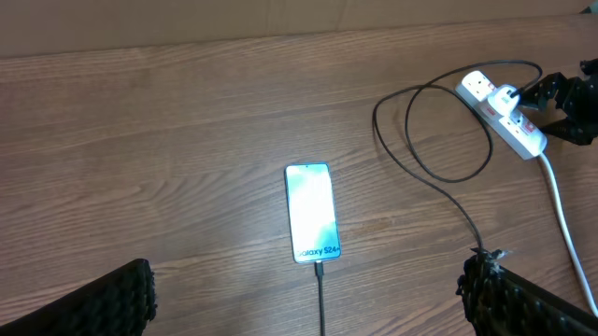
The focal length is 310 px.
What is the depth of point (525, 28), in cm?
71.6
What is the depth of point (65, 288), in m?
0.411
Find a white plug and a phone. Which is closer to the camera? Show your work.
White plug: at (492, 103), depth: about 56.6 cm
Phone: at (312, 214), depth: about 49.3 cm
Compare the depths: 49.3 < 56.6
Answer: phone
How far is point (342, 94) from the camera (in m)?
0.578
